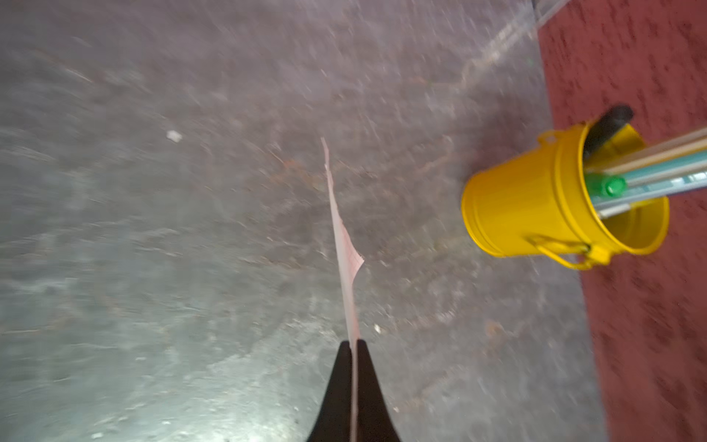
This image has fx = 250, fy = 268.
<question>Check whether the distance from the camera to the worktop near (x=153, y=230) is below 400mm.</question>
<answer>yes</answer>
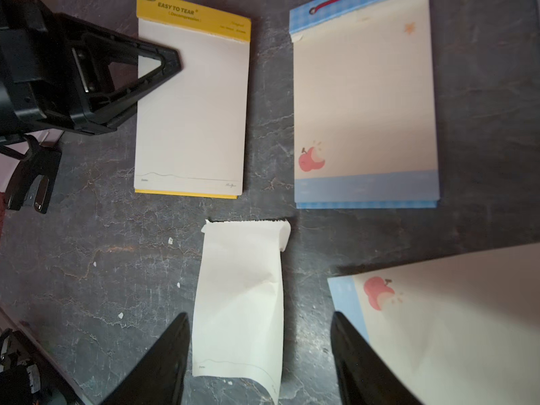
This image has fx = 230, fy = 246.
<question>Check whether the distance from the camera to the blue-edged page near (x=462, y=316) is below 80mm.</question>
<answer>no</answer>
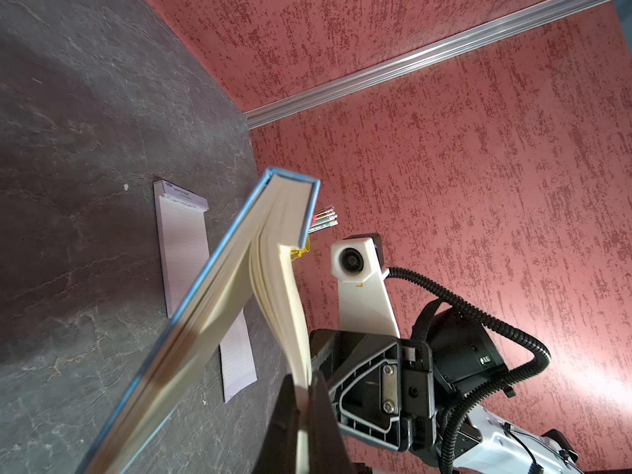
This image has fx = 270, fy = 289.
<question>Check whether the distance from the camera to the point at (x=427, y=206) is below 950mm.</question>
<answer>yes</answer>
